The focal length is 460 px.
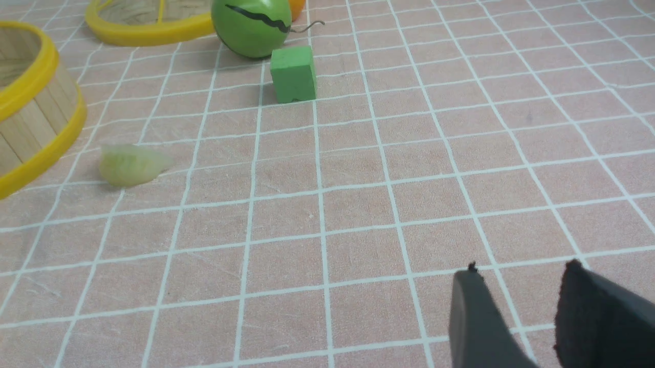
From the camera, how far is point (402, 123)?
38.6 cm

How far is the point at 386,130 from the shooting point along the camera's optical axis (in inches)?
15.04

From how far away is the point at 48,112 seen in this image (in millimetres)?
379

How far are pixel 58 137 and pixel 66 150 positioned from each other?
0.013 metres

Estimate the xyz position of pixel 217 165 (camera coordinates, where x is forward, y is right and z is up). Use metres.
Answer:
(0.367, -0.094, 0.021)

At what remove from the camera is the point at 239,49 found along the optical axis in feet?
1.524

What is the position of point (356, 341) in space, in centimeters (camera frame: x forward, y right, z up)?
(24.9, 1.0, -8.0)

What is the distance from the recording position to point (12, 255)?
31.5 cm

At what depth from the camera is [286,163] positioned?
362mm

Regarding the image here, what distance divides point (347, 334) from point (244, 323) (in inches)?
2.30

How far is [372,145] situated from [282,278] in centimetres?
13.9

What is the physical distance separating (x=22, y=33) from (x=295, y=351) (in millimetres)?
413

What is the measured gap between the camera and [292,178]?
1.147ft

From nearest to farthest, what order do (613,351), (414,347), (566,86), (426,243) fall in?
1. (613,351)
2. (414,347)
3. (426,243)
4. (566,86)

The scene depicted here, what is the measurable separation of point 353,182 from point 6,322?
234mm

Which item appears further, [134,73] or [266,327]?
[134,73]

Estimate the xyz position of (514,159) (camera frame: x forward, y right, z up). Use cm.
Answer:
(34.2, 13.0, 2.4)

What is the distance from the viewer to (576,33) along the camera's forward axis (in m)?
0.467

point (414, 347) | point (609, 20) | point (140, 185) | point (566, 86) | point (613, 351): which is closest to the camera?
point (613, 351)

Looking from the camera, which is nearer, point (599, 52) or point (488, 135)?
point (488, 135)

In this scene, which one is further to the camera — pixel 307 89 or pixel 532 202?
pixel 307 89

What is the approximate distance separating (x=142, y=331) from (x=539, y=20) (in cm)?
47.6

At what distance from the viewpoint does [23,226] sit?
1.097 feet
